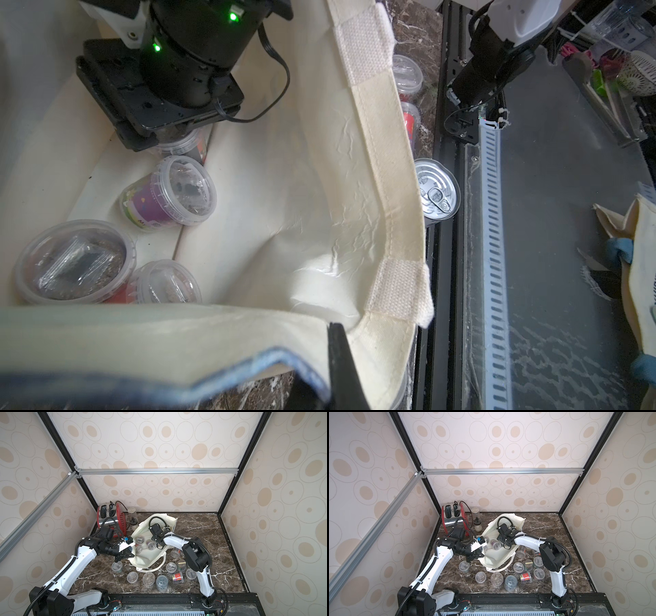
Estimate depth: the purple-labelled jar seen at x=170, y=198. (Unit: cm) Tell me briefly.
It's 21.2 cm away.
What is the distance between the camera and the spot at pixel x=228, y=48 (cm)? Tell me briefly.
14.2 cm from the camera.
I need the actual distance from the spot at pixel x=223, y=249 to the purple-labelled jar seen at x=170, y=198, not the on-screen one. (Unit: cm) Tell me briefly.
roughly 8.0 cm
